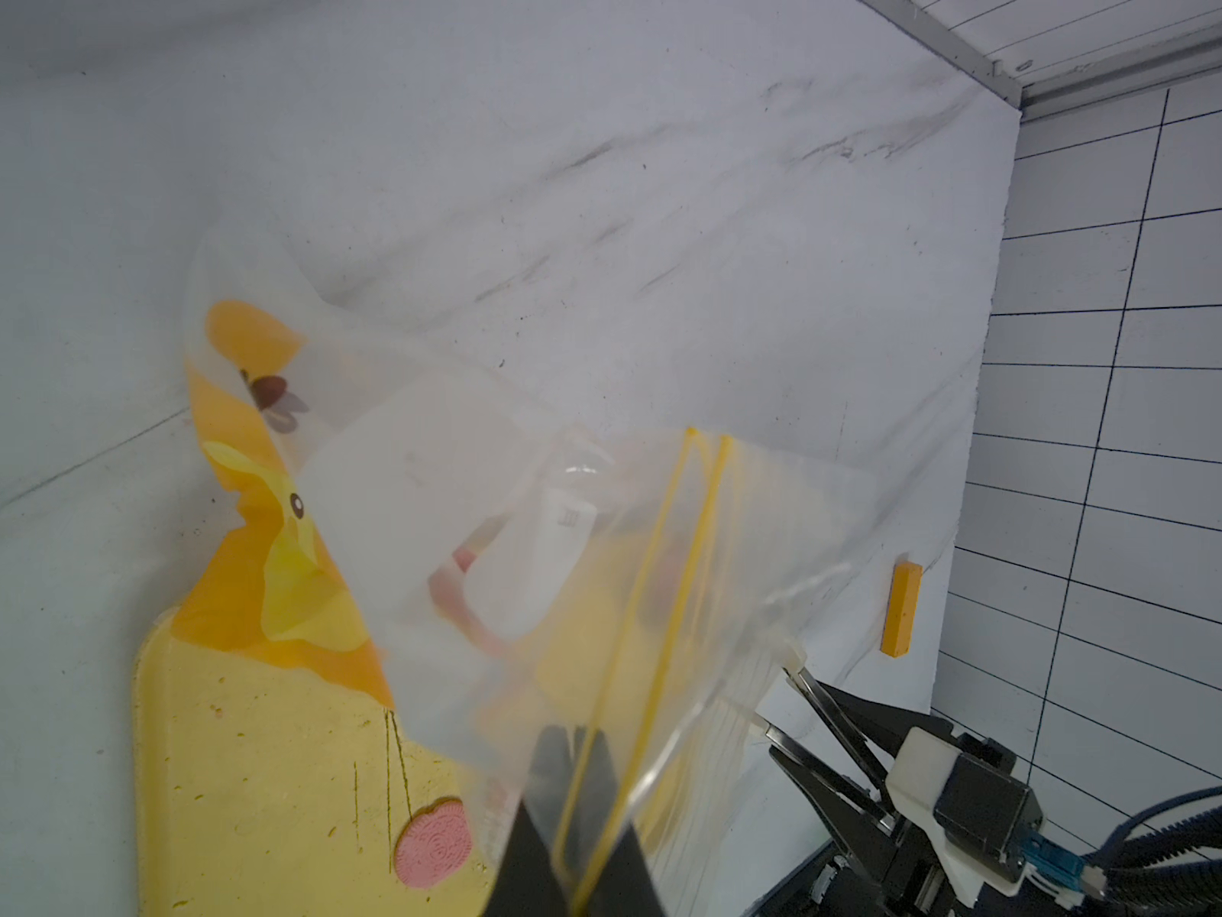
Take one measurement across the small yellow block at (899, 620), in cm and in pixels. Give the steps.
Actual size ≈ 9.5 cm
Opposite edges: (893, 656), (909, 562)
Apparent size = √((909 - 893)² + (656 - 562)²) = 95 px
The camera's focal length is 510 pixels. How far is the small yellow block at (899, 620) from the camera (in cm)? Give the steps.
Distance = focal length × actual size / apparent size = 510 × 9.5 / 95 = 51.0 cm
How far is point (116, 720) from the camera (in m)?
0.193
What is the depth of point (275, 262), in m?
0.196
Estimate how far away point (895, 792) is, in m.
0.226
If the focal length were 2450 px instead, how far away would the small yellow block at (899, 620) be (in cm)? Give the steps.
Distance = focal length × actual size / apparent size = 2450 × 9.5 / 95 = 245.0 cm
